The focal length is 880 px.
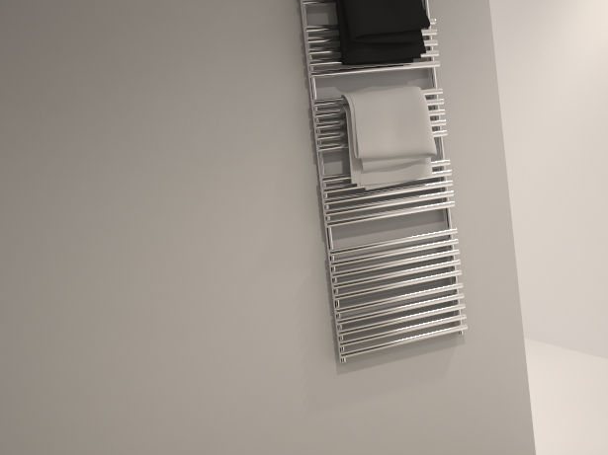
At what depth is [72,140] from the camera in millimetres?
2395

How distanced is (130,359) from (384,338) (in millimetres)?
823

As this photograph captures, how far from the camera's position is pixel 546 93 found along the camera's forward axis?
15.4 feet

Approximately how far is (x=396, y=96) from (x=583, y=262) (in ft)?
7.57

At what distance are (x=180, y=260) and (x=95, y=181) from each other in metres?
0.34

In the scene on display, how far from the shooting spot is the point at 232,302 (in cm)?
263

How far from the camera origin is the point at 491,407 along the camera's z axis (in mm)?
3047

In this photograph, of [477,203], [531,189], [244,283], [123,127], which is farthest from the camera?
[531,189]

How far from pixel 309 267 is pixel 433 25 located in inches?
35.7

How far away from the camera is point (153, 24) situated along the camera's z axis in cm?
247

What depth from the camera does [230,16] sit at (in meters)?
2.57

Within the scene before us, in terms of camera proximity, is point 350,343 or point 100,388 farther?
point 350,343

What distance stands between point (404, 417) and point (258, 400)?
1.72ft

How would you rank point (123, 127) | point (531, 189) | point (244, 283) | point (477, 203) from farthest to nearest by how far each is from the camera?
point (531, 189) > point (477, 203) > point (244, 283) > point (123, 127)

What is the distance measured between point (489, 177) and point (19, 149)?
1.55 meters

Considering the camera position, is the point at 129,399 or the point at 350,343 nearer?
the point at 129,399

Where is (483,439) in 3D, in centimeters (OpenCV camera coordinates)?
(61, 72, 304)

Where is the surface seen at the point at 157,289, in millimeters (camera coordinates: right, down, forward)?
(-419, 177, 2523)

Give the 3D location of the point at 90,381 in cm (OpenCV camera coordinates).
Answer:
(-59, 43, 246)

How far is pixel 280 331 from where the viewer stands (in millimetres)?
2696

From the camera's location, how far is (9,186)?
7.65 feet

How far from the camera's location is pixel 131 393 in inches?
98.9
